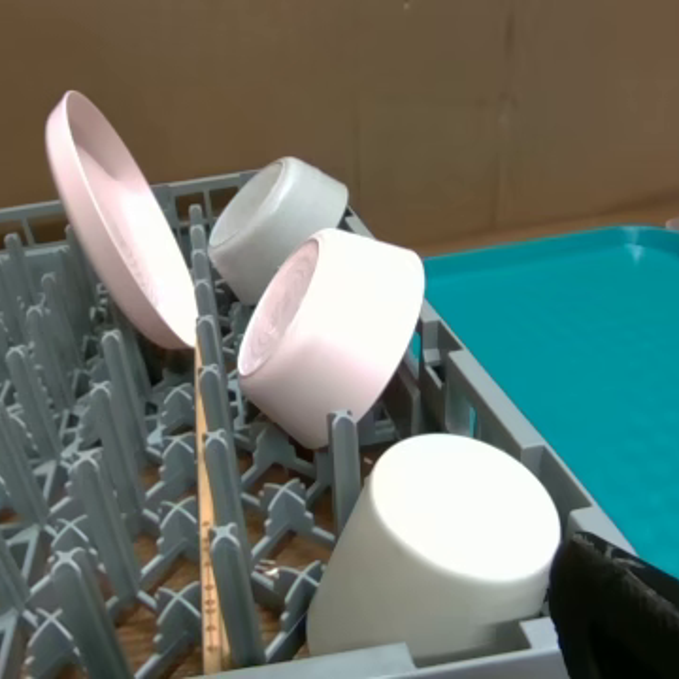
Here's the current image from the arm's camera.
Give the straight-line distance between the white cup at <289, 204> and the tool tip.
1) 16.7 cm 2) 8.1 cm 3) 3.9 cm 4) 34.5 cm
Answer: 4
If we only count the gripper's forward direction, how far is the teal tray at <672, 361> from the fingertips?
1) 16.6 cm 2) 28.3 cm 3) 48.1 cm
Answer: 2
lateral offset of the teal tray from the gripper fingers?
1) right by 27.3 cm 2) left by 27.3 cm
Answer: 1
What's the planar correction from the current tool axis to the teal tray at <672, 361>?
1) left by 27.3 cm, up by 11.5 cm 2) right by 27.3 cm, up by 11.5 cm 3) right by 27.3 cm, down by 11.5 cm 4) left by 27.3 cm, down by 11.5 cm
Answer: 3
